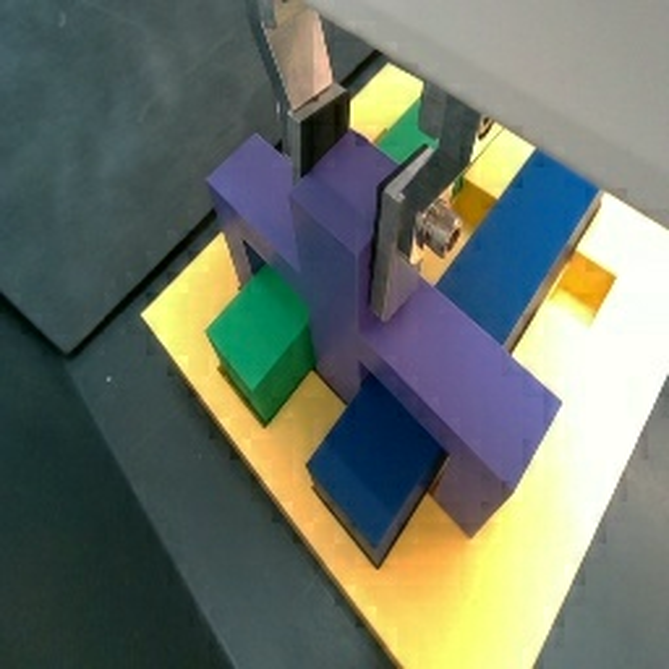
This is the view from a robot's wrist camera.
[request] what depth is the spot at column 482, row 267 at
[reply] ~19.4 centimetres.
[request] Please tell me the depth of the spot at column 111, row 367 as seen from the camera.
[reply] ~29.6 centimetres.
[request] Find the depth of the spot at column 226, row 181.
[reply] ~18.6 centimetres.
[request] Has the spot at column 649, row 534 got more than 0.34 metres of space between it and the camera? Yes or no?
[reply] No.
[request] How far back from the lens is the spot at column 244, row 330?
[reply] ~19.1 centimetres.
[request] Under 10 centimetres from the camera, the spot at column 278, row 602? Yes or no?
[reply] No.
